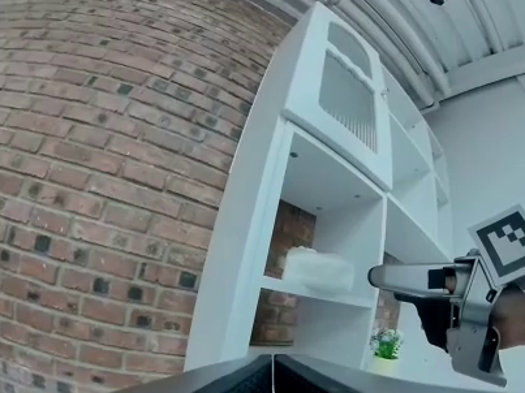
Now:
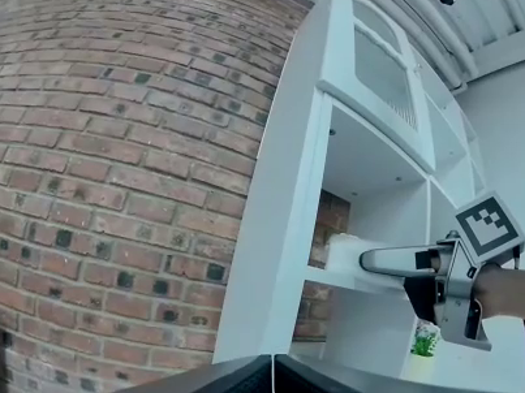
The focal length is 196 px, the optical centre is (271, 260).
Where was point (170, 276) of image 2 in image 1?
[143, 283]
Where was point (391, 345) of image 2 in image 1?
[351, 348]
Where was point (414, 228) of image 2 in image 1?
[370, 242]
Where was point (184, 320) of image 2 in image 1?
[157, 325]
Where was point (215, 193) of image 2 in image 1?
[189, 204]
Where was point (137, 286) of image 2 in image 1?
[112, 292]
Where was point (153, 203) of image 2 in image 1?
[129, 213]
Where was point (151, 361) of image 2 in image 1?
[125, 365]
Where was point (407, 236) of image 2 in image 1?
[362, 250]
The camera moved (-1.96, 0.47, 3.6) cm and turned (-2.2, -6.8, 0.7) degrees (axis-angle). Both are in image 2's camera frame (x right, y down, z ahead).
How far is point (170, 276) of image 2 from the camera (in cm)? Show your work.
Same point in image 1: (143, 283)
Lens distortion: too large to triangulate
Depth ≈ 42.3 cm
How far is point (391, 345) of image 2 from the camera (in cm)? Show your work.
Same point in image 1: (351, 348)
Lens distortion: too large to triangulate
Depth ≈ 32.4 cm
